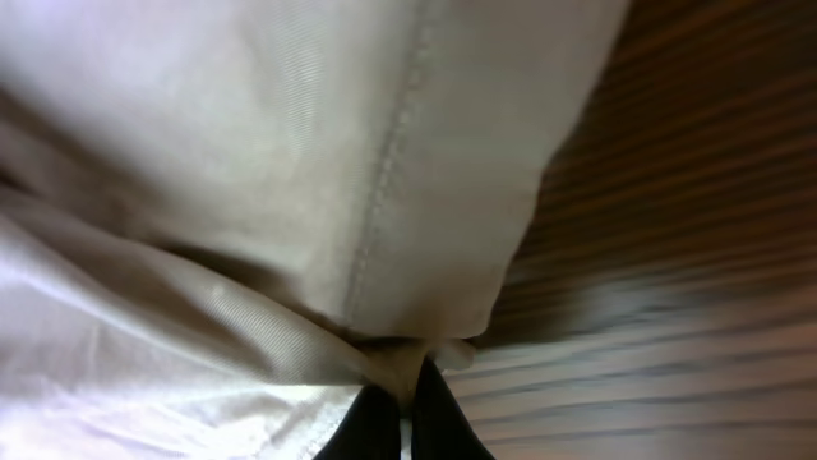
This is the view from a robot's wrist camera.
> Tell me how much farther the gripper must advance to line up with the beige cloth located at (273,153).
0.9 cm.
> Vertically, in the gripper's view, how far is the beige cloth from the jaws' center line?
5.0 cm up.
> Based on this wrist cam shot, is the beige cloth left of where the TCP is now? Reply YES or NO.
YES.
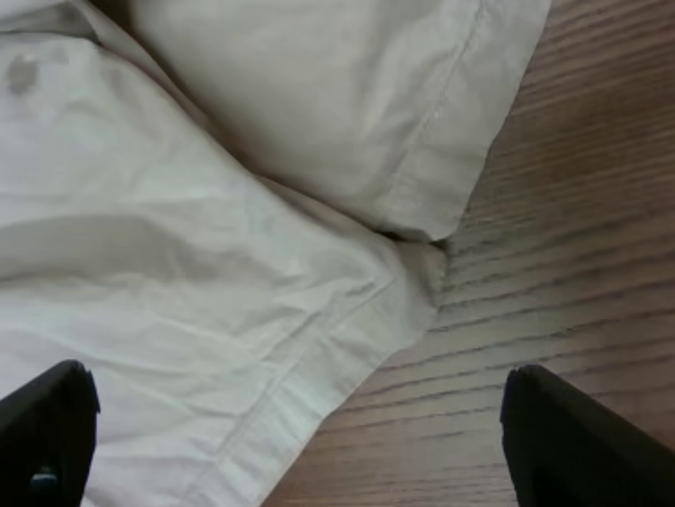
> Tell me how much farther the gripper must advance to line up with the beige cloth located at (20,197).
17.6 cm.
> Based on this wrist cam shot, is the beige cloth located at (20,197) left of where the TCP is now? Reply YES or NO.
YES.
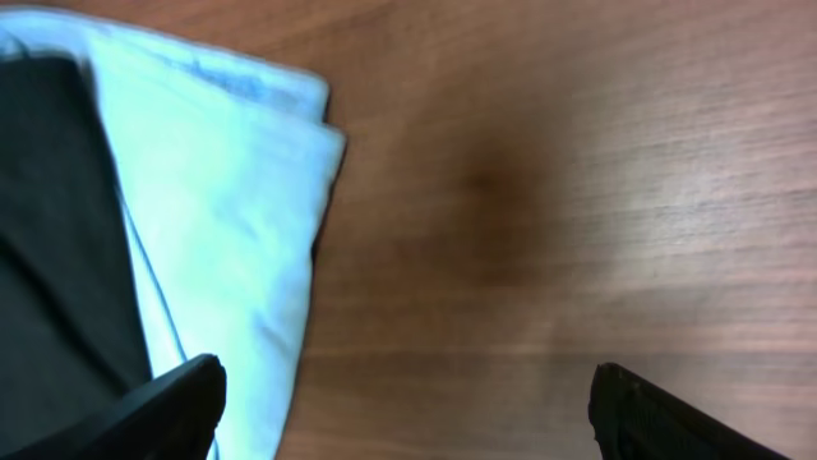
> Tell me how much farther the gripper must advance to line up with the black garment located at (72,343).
7.4 cm.
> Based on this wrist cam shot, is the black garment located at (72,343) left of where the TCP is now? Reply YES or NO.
YES.
